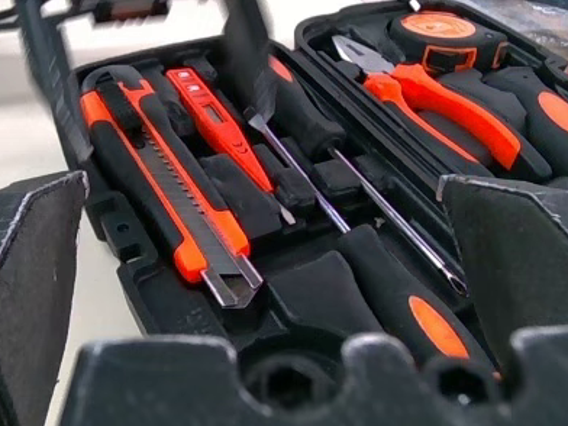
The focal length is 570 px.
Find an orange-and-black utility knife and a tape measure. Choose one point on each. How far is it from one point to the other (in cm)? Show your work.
Orange-and-black utility knife: pixel (404, 86), depth ~ 31.3 cm
Tape measure: pixel (444, 42), depth ~ 33.4 cm
Gap across the image ~ 4.1 cm
Depth gap = 33.4 - 31.3 = 2.1 cm
Total distance = sqrt(gap across the image**2 + depth gap**2) = sqrt(4.1**2 + 2.1**2) = 4.6 cm
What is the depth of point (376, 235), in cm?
23.1
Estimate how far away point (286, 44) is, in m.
0.39
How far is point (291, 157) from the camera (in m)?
0.27
